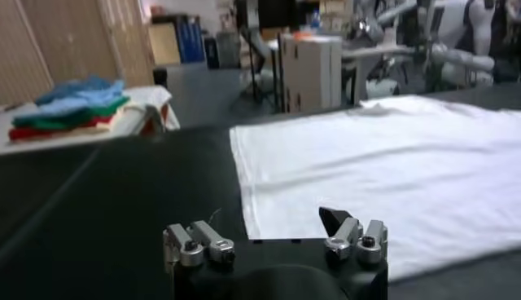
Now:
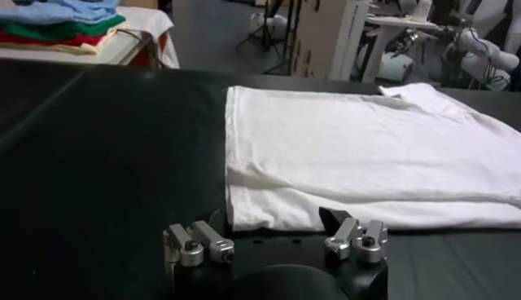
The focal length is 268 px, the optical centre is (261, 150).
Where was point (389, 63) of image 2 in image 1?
[375, 89]
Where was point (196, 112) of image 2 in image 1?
[205, 158]
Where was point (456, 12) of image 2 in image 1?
[422, 34]
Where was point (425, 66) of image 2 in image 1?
[410, 86]
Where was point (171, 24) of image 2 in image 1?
[169, 96]
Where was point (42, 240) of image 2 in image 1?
[87, 286]
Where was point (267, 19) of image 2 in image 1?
[255, 76]
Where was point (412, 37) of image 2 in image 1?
[390, 63]
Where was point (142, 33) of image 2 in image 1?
[147, 107]
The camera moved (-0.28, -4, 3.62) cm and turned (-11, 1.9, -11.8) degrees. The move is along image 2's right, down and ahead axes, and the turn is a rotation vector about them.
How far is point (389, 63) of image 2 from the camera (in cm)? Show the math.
Match in image 1: (375, 89)
Lens distortion: small
Corrected for the turn = (375, 89) rotated by (11, -1.9, 11.8) degrees = (387, 59)
Disparity in y = 59 - 63 = -4 px, too small to triangulate
Depth by eye ≈ 273.2 cm
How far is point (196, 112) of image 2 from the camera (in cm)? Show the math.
Match in image 1: (205, 158)
Lens distortion: small
Corrected for the turn = (205, 158) rotated by (11, -1.9, 11.8) degrees = (200, 93)
Disparity in y = 93 - 112 = -19 px
Pixels from centre = 93 - 150 = -57 px
Depth = (focal length * move down - pixels from centre * move ahead) / disparity = (268 * (-4) - (-57) * 3.62) / (-19) = (-1072 - (-206.34)) / (-19) = -865.66 / (-19) = 45.6 cm
